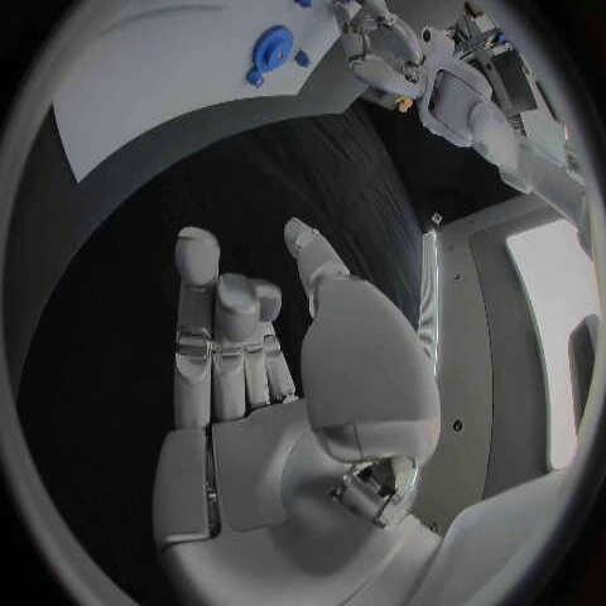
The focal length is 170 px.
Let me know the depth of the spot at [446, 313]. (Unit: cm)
127
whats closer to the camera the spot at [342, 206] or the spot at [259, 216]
spot at [259, 216]
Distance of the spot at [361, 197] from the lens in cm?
122
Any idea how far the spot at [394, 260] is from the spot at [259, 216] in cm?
126
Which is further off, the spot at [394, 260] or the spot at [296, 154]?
spot at [394, 260]
